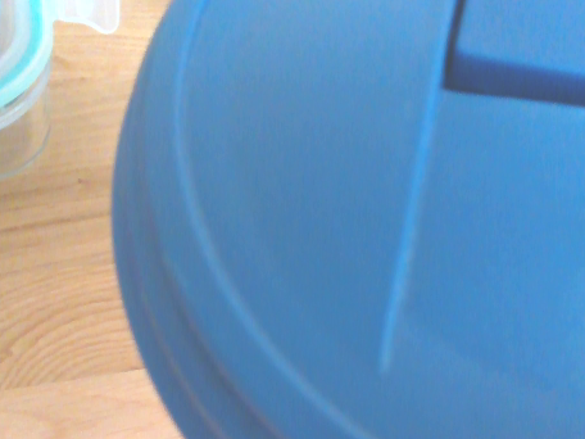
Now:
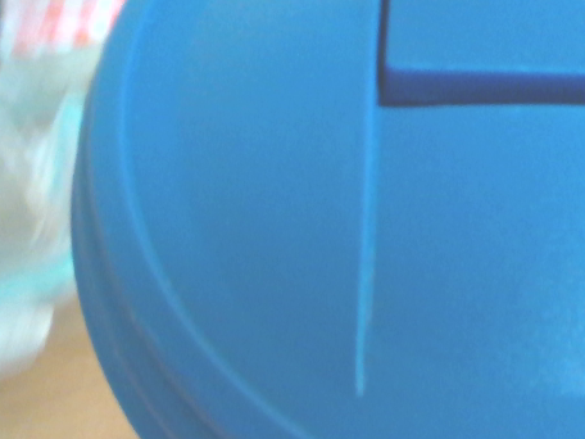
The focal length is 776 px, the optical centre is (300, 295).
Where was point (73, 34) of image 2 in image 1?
out of view
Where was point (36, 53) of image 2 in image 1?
out of view
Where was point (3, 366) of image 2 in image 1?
out of view
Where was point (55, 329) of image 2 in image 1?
out of view
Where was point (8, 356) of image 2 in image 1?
out of view
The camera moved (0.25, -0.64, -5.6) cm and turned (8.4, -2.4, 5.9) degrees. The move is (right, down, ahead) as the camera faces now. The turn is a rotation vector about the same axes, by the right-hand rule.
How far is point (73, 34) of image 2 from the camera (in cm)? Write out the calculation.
In image 1: out of view, so can't triangulate
Estimated depth ≈ 50.5 cm
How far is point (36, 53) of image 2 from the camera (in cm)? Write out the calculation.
In image 1: out of view, so can't triangulate
Estimated depth ≈ 49.1 cm
